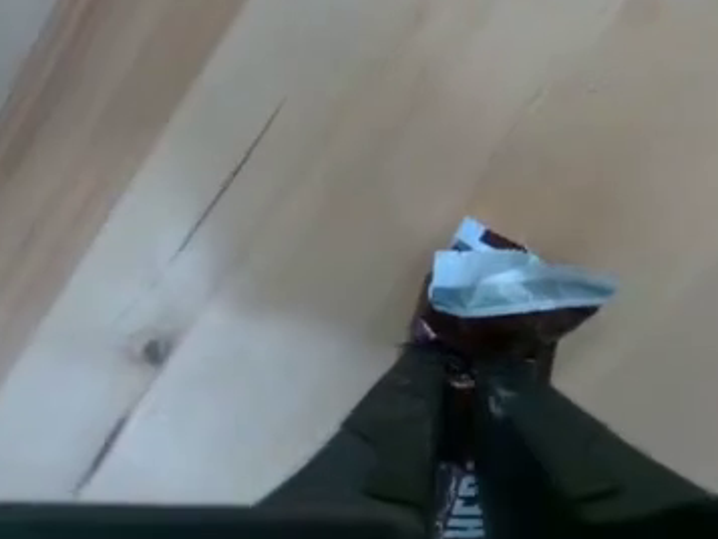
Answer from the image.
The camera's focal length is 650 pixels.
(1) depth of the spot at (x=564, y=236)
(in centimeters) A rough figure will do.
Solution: 11 cm.
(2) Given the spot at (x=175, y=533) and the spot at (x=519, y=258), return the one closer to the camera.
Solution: The spot at (x=175, y=533).
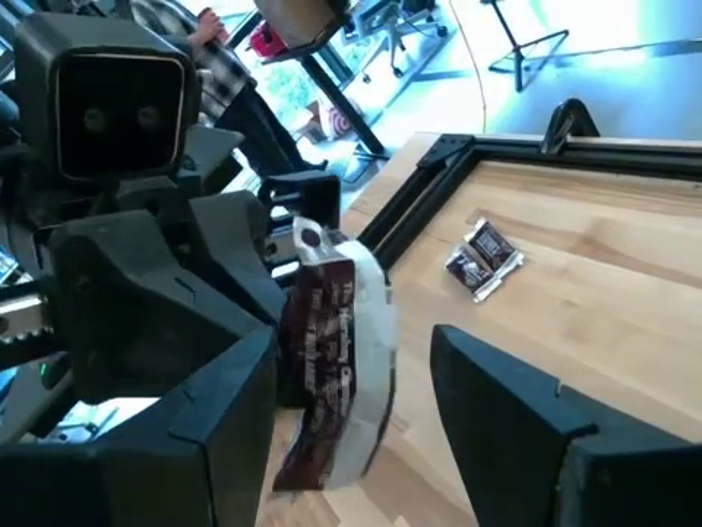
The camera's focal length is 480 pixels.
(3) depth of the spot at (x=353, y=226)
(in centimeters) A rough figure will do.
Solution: 71 cm.
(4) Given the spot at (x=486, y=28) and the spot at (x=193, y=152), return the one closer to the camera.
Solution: The spot at (x=193, y=152).
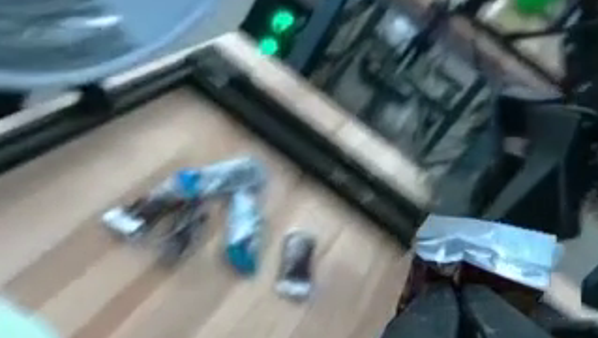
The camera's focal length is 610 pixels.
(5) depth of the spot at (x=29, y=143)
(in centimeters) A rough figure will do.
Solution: 51 cm.
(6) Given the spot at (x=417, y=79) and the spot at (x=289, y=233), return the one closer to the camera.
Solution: The spot at (x=289, y=233).
